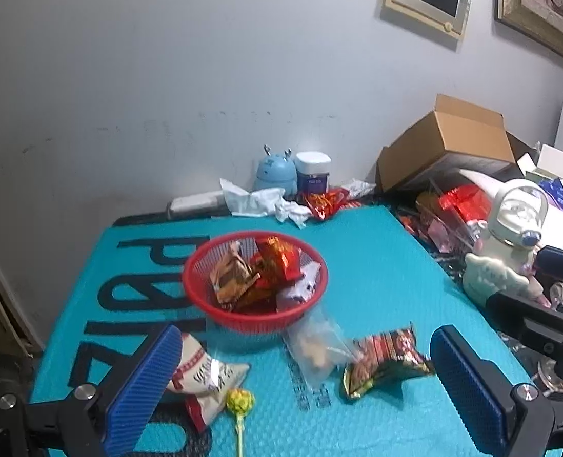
1. Measure the straight-line distance from the point at (473, 50) to the point at (523, 164).
1) 577 mm 2) 339 mm
2
2. Measure the straight-line distance from the point at (239, 350) to the point at (486, 351).
1) 309 mm 2) 673 mm 3) 142 mm
1
3. Measure the straight-line distance from the point at (161, 341) to the point at (117, 308).
1) 237 mm 2) 535 mm 3) 804 mm 4) 356 mm
4
4. From where this photo was taken, how far away is the point at (239, 350)?
1) 485 mm 2) 174 mm 3) 345 mm 4) 245 mm
3
5. How far into the scene is the point at (523, 164), counting from the camera?
1) 537 mm 2) 952 mm
1
6. how far behind the point at (486, 351), depth-wise, is the point at (192, 189)?
1) 223 mm 2) 346 mm
2
7. quick check: the point at (161, 341) or the point at (117, 308) closer to cam?
1) the point at (161, 341) 2) the point at (117, 308)
1
